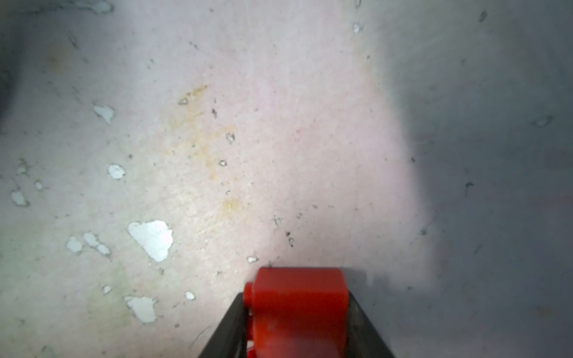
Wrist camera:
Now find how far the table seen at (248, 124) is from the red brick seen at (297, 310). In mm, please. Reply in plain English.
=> Looks like 74 millimeters.
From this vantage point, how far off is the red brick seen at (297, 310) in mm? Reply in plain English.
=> Maybe 80 millimeters.
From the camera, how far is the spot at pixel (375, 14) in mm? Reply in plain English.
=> Approximately 77 millimeters.
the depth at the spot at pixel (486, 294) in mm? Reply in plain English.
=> Its depth is about 95 millimeters.
